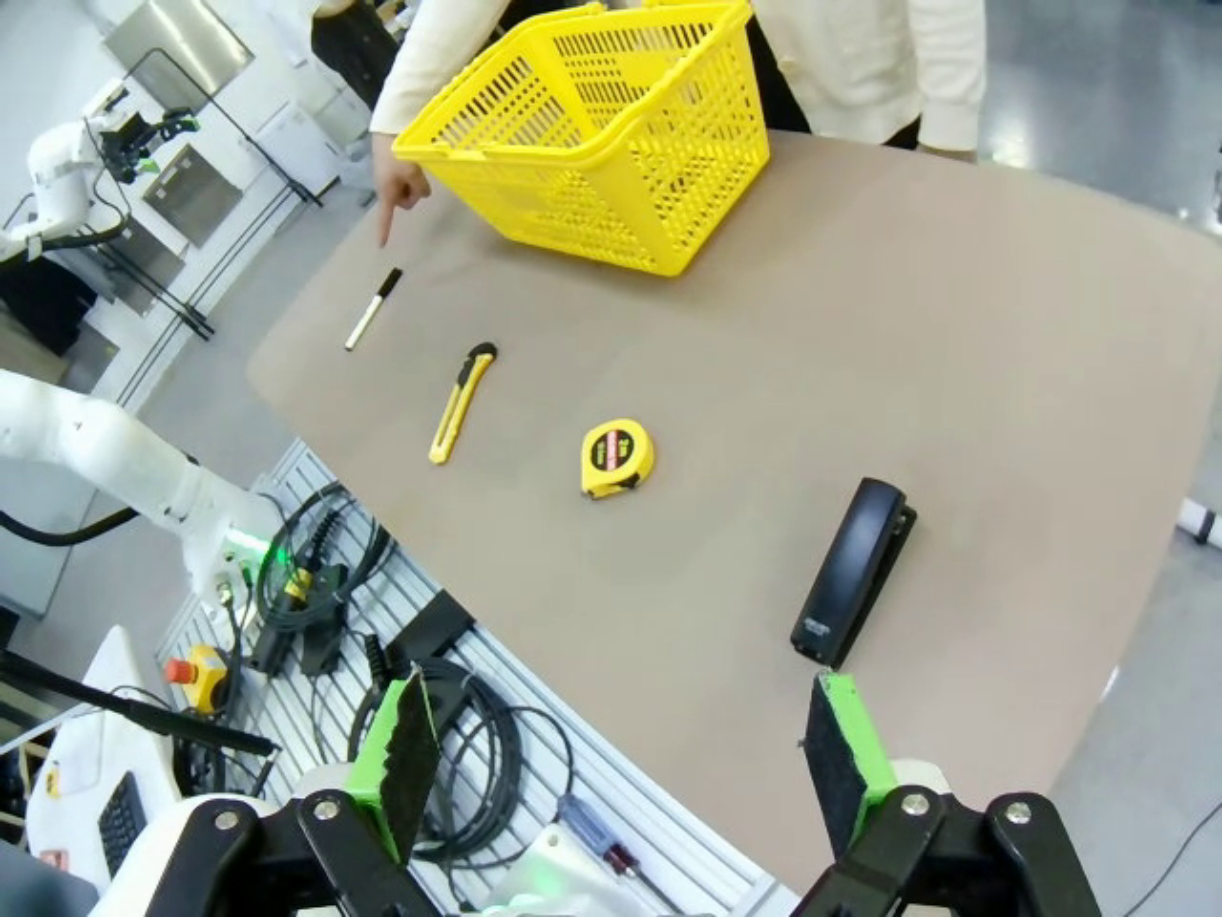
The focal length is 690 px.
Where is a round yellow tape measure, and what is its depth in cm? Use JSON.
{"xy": [615, 455], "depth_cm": 54.6}
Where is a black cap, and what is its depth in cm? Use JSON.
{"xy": [392, 281], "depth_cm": 89.9}
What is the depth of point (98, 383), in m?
3.539
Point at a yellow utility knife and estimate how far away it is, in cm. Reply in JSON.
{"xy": [459, 405], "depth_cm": 68.8}
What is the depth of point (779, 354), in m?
0.545
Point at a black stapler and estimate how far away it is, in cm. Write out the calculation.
Location: (852, 568)
Edge pixels: (812, 659), (894, 486)
Apparent size = √((894 − 812)² + (659 − 486)²) = 191 px
True size ≈ 11.5 cm
Depth = focal length × true size ÷ apparent size = 690 × 11.5 ÷ 191 = 41.5 cm
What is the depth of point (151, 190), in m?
3.283
